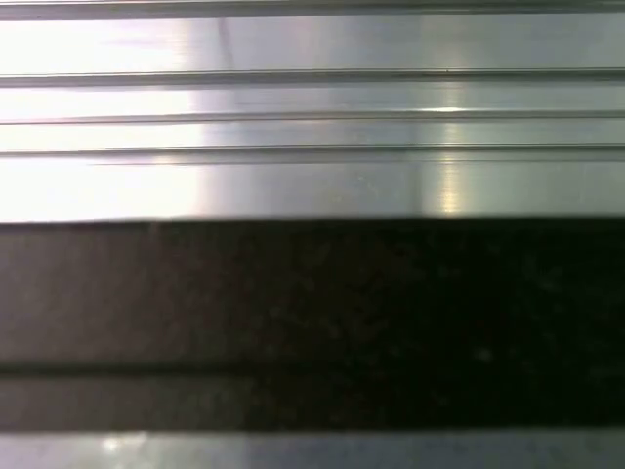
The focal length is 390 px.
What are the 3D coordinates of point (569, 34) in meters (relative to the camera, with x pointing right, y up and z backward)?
(0.131, 0.104, -0.195)

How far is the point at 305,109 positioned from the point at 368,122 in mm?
33

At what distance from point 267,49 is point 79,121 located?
0.104 metres

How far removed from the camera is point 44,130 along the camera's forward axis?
199mm

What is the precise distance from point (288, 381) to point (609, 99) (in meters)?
0.209

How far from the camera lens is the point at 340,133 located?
19.6 centimetres

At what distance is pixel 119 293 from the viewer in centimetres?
16.9

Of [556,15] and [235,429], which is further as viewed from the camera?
[556,15]

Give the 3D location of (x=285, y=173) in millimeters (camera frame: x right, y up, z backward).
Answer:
(-14, 33, -196)

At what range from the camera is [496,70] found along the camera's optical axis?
0.196m

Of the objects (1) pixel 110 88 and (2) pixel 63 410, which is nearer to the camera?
(2) pixel 63 410

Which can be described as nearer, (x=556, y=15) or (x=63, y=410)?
(x=63, y=410)

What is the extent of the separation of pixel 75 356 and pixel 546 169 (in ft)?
0.770

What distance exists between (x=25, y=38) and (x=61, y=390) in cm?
17.8

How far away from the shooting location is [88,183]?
197 millimetres

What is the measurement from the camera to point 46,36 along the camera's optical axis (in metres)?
0.200

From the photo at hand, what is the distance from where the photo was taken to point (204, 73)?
19.8cm

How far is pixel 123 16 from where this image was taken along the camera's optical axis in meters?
0.199

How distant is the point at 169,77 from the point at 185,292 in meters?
0.113

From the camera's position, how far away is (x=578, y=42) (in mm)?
195

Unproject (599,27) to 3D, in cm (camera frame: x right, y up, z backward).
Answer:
(14.6, 10.7, -19.5)
